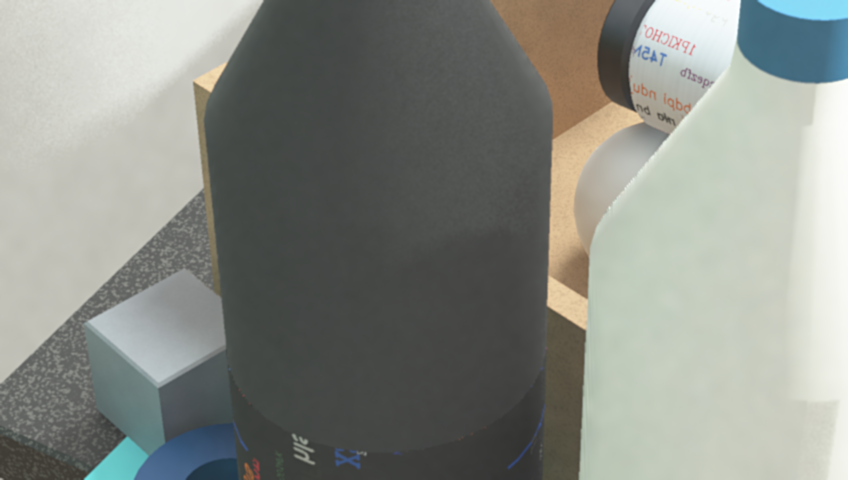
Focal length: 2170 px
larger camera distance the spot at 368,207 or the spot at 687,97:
The spot at 687,97
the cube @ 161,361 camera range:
75.2cm
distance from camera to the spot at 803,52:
44.3cm
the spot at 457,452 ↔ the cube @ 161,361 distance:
20.9cm
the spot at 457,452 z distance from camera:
57.0cm
